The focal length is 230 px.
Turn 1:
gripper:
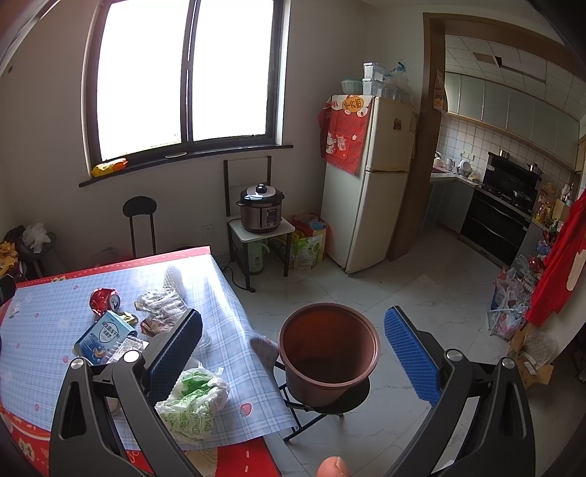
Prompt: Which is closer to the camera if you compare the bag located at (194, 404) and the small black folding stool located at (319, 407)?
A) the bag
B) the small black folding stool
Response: A

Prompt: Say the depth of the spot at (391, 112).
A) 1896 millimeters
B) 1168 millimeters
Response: B

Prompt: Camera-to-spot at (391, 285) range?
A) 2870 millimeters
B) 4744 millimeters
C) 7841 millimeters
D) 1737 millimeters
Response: D

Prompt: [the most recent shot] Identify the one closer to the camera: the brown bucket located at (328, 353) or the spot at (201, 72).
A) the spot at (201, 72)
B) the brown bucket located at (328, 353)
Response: B

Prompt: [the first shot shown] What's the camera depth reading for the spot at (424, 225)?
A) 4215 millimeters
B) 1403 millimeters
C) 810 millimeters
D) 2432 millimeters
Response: D

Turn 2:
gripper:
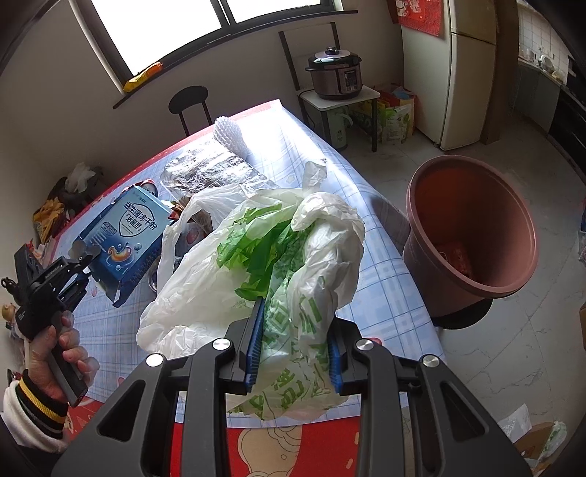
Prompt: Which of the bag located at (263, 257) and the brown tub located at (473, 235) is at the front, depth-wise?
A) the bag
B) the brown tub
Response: A

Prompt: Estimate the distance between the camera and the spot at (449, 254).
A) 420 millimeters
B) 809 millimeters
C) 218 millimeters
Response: A

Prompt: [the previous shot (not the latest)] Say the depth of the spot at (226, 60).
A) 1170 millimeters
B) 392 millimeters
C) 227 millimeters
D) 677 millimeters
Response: A

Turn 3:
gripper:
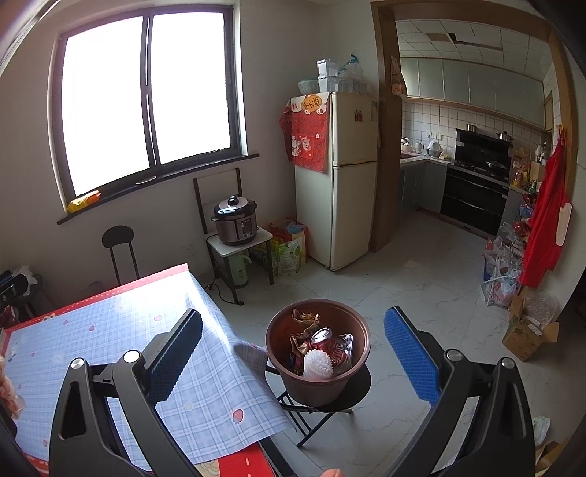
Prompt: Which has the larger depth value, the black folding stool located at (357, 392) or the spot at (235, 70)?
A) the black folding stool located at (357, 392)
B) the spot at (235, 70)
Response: B

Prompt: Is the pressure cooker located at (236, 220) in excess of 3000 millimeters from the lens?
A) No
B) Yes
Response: A

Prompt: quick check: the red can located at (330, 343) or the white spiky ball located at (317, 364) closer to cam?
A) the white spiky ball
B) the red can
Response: A

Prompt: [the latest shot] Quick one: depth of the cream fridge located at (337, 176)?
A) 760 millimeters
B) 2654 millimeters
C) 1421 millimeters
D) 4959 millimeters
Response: C

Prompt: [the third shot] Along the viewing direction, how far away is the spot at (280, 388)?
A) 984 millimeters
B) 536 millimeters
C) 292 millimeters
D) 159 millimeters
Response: A

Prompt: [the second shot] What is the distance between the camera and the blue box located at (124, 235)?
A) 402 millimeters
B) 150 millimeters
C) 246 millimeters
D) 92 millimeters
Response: C

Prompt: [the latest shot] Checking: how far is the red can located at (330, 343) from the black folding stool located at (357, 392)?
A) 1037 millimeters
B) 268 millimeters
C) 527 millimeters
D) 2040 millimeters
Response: B

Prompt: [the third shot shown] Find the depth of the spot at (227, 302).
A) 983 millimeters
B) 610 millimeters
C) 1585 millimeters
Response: C

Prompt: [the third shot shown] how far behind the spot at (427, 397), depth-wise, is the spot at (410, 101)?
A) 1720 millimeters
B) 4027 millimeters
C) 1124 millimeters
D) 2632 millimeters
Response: D

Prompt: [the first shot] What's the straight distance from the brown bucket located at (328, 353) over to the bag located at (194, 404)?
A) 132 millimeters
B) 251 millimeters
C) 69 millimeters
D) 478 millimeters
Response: D

